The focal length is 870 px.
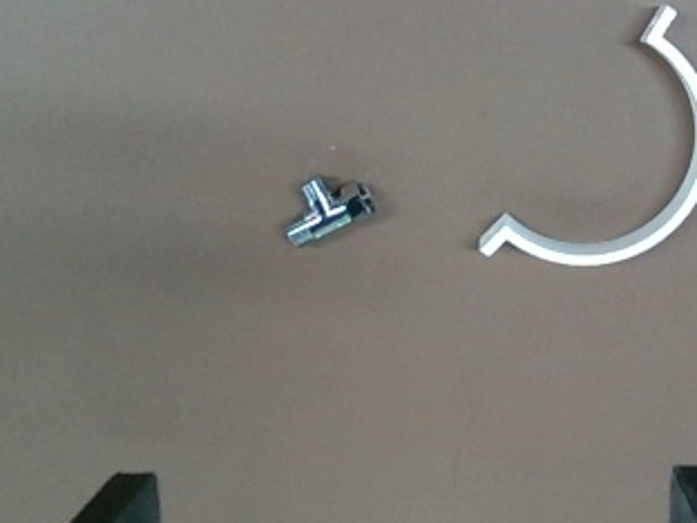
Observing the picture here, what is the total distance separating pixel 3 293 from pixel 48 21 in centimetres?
18.8

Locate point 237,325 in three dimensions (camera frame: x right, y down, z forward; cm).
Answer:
(-7.2, 4.1, 61.1)

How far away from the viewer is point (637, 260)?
1.823 feet

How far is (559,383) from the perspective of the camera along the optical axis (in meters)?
0.59

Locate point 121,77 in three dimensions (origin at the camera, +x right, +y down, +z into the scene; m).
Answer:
(-0.145, -0.120, 0.574)

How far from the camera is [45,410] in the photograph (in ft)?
2.13

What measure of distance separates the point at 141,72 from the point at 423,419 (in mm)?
297

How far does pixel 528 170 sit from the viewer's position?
1.805ft

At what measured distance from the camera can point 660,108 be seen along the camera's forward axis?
1.724 ft

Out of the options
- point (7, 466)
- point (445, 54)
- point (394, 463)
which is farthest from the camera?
point (7, 466)

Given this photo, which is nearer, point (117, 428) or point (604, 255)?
point (604, 255)

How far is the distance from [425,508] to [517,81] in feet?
1.00

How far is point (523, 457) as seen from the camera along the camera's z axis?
1.992 ft

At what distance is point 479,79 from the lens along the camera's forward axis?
1.766 feet

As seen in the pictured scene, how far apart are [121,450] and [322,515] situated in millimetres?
148

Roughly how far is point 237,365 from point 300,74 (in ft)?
0.67

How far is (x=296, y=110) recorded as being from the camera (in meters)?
0.56

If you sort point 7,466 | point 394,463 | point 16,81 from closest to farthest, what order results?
point 16,81, point 394,463, point 7,466

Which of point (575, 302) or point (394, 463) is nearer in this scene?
point (575, 302)

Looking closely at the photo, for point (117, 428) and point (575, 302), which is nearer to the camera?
point (575, 302)

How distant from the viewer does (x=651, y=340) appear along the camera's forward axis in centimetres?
57.0

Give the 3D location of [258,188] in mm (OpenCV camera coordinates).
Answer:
(-58, -49, 581)

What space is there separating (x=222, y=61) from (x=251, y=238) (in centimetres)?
11.7
